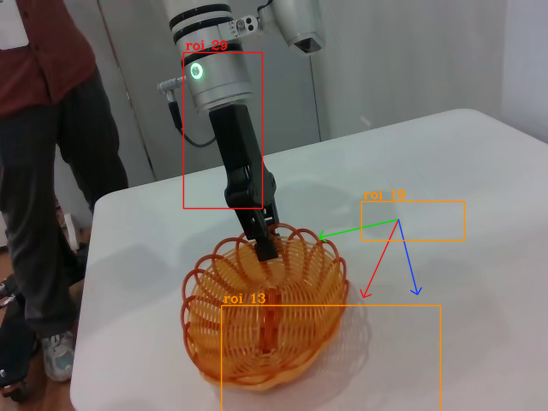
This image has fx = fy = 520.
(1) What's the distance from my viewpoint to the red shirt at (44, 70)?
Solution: 1.219 m
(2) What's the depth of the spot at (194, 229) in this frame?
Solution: 0.646 m
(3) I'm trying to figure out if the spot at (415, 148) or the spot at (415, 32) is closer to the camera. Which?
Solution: the spot at (415, 148)
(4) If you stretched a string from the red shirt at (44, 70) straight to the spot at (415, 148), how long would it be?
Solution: 0.903 m
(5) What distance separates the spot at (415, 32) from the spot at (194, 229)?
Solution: 0.671 m
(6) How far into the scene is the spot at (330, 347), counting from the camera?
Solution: 0.443 m
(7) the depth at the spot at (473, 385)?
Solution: 0.392 m
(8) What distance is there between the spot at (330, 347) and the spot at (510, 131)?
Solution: 0.505 m
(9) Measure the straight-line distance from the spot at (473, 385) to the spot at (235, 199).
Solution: 0.234 m
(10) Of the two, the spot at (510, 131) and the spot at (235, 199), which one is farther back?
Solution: the spot at (510, 131)
